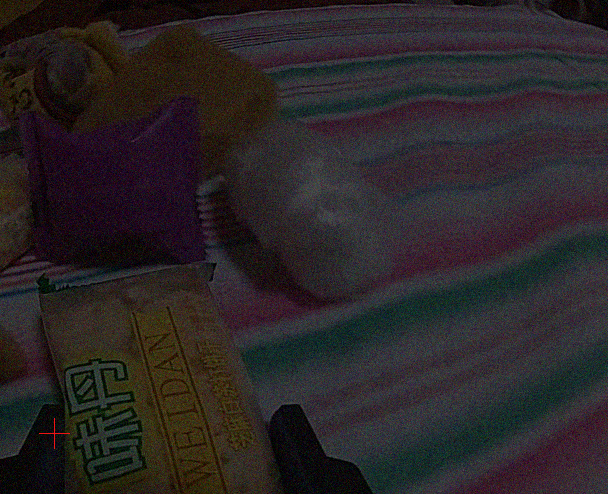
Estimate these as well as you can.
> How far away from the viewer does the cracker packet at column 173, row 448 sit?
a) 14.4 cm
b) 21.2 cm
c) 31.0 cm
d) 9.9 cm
d) 9.9 cm
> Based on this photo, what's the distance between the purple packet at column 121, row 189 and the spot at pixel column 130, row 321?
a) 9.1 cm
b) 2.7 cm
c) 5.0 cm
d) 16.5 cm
c) 5.0 cm
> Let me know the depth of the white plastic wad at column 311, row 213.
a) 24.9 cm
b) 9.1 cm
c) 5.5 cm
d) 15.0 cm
d) 15.0 cm
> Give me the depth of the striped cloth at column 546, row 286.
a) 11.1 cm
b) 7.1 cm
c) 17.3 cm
c) 17.3 cm
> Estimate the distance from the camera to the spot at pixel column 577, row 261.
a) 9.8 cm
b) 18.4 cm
b) 18.4 cm
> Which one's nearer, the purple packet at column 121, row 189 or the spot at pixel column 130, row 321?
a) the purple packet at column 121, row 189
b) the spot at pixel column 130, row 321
b) the spot at pixel column 130, row 321
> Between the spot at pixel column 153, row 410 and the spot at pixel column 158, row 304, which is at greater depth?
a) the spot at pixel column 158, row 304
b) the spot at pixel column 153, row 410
a) the spot at pixel column 158, row 304
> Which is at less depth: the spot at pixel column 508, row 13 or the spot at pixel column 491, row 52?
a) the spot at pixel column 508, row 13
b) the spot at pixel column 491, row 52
b) the spot at pixel column 491, row 52
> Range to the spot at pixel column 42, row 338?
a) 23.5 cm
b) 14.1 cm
b) 14.1 cm
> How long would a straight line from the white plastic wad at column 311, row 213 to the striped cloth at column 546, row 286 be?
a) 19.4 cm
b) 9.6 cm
b) 9.6 cm
